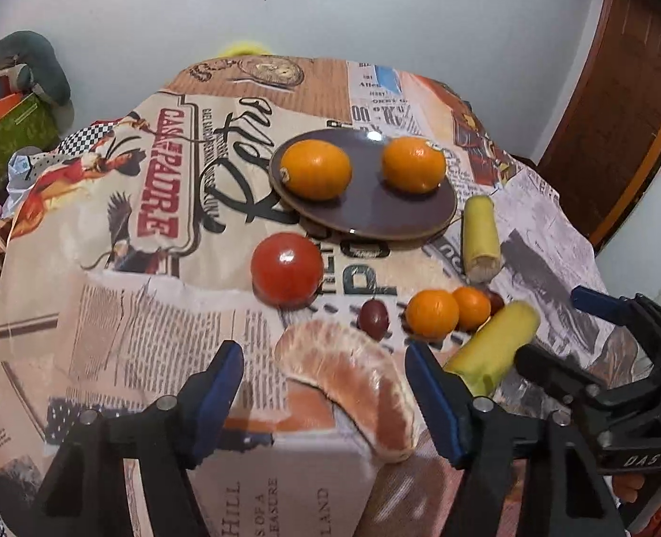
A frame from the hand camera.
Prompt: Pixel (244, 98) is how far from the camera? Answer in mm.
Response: 376 mm

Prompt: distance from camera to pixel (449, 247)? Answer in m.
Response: 0.255 m

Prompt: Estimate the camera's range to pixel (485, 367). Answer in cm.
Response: 15.1 cm

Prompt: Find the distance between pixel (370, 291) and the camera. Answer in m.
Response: 0.217 m

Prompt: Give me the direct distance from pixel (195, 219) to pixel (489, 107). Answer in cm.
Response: 188.1 cm

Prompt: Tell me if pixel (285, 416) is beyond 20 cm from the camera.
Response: No

